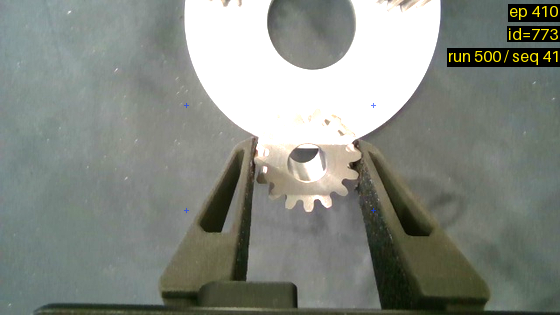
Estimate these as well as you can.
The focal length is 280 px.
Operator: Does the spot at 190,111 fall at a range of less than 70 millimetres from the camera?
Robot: no
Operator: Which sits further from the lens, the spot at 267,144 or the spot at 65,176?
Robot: the spot at 65,176
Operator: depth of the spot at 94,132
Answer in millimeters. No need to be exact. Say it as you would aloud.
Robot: one hundred seventy millimetres
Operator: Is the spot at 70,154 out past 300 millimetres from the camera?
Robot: no
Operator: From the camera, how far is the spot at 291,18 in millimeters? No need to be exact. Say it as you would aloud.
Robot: one hundred fifty-eight millimetres
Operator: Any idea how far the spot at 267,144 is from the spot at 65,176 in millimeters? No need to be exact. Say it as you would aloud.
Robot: one hundred forty-six millimetres
